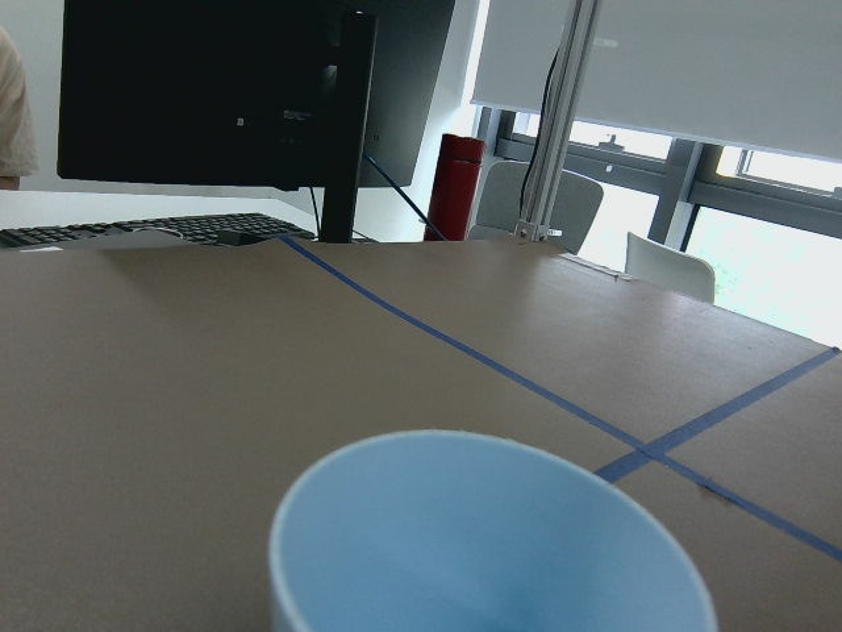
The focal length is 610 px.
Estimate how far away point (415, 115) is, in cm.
90.3
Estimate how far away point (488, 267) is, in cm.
66.5
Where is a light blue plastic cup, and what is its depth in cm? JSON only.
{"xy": [430, 529], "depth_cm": 17.5}
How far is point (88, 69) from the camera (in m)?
0.530
